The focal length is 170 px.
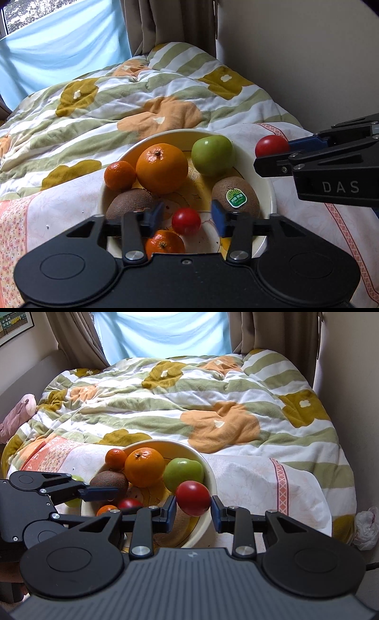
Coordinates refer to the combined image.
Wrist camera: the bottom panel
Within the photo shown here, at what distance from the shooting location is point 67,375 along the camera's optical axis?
1.076 m

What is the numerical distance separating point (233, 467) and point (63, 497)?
241mm

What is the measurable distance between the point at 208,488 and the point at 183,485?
0.286 feet

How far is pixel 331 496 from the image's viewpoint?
350 mm

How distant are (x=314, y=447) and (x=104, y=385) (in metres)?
1.151

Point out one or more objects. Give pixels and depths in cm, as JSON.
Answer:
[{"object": "white floral sheet", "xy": [248, 478], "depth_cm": 25.8}]

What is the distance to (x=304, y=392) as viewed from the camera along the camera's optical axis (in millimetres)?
633

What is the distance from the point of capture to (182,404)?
2.372ft

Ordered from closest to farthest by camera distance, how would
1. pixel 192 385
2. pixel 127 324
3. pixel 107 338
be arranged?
pixel 192 385 → pixel 127 324 → pixel 107 338

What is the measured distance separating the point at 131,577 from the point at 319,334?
1.325 m

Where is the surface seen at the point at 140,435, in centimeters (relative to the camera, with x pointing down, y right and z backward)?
(-8.3, -19.1, -63.4)

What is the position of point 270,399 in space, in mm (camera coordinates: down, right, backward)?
(-228, 310, -618)

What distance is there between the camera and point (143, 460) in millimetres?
240

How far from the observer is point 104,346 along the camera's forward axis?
1278 mm

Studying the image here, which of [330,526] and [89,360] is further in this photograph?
[89,360]

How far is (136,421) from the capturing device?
69.3 cm

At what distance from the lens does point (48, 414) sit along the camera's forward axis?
85.0 centimetres

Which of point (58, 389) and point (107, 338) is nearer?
point (58, 389)
